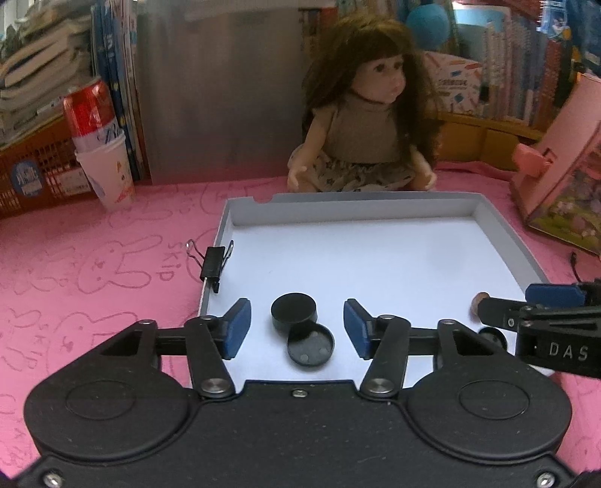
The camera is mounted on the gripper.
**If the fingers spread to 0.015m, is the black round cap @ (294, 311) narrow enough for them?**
No.

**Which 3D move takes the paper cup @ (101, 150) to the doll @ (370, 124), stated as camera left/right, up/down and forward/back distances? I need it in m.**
0.33 to the right, then 0.02 up, then 0.03 forward

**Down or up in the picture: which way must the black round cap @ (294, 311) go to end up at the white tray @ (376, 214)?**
up

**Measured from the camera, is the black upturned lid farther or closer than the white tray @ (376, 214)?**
closer

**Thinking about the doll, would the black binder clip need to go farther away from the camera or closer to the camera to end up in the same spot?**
farther

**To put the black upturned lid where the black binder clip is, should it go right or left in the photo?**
left

